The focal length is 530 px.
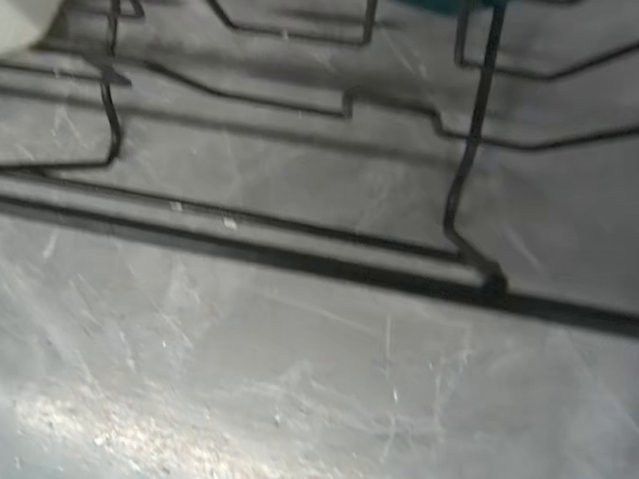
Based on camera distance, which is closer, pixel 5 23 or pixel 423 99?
pixel 5 23

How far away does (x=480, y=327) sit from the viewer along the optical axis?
229 millimetres

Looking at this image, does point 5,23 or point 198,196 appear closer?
point 5,23

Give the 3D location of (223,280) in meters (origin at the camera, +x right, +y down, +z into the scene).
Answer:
(-0.043, 0.017, 0.233)

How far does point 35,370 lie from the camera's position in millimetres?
236

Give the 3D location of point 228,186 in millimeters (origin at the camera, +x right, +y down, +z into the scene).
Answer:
(-41, -22, 234)

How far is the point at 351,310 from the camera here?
231 millimetres

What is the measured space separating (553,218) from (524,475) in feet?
0.322

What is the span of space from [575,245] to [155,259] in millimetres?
172

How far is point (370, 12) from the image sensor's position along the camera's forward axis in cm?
23.1

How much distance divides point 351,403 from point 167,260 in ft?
0.330

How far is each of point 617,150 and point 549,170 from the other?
0.080ft

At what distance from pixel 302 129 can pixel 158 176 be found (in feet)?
0.221

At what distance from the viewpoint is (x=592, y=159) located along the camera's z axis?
22.9 centimetres

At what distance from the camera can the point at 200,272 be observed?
0.234 metres

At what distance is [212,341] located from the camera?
233mm

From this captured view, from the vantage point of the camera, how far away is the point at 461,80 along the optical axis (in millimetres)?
231

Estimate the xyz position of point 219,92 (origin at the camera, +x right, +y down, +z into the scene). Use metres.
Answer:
(-0.045, -0.060, 0.234)

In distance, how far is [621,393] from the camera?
0.747ft

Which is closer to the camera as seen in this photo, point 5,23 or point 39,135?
point 5,23

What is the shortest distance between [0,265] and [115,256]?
0.061 m
